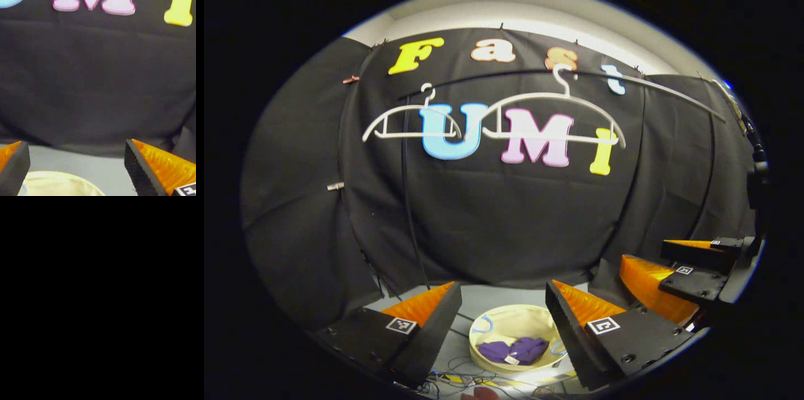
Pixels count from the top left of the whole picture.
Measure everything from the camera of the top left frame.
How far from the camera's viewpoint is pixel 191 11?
2.658 feet

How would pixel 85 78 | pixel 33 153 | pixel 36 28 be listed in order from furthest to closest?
pixel 33 153
pixel 85 78
pixel 36 28

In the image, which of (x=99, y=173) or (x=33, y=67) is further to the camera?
(x=99, y=173)

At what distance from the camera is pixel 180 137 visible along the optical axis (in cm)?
116.1

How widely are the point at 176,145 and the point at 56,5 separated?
44.03 inches

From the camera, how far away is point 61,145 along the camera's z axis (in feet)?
3.869

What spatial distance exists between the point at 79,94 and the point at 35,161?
566 mm

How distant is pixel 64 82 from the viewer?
3.025ft

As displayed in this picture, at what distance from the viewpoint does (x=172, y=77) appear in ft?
3.317

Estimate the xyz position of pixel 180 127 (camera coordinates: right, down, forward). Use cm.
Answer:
(53.0, 23.3, 121.7)

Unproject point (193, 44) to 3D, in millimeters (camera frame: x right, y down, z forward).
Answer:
(509, -289, 925)

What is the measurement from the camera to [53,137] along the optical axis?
1.125 meters

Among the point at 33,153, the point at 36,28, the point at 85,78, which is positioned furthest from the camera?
the point at 33,153

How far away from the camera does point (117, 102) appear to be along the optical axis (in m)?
1.026

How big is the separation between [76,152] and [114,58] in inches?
26.72

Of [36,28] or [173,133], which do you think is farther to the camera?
[173,133]

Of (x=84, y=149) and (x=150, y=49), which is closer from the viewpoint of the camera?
(x=150, y=49)

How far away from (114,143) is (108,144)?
0.125 feet

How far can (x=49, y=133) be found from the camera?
1.101 m

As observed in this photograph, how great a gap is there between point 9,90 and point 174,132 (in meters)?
1.035

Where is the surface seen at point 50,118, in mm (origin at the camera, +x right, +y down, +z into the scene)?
(-250, 126, 1038)

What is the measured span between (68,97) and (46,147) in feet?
1.521

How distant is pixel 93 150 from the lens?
3.860 ft
